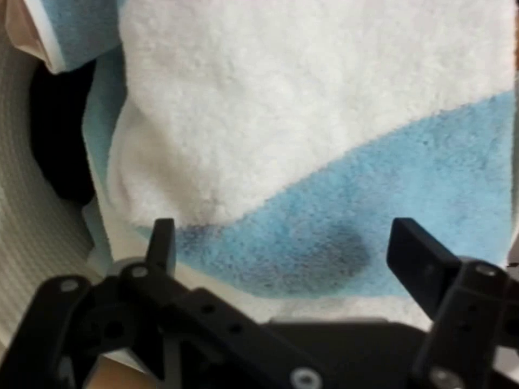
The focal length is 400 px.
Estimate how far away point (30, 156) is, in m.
0.370
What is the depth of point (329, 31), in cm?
16.2
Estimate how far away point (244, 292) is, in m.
0.208
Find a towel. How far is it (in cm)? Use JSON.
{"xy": [298, 120], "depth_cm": 16.7}
